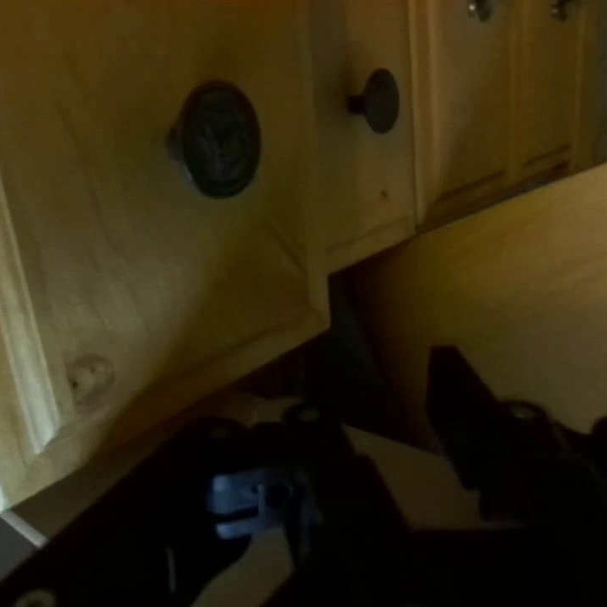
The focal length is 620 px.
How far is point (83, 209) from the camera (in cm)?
16.4
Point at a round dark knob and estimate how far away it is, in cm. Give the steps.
Position in the image: (220, 139)
Opposite edges: (188, 97), (250, 182)
Span in pixels = √((250 − 188)² + (182 − 97)²) = 105 px
Actual span ≈ 2.9 cm
Depth = focal length × actual span / span in pixels = 620 × 2.9 / 105 = 17.1 cm
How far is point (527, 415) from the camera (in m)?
0.128
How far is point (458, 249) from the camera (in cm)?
39.7
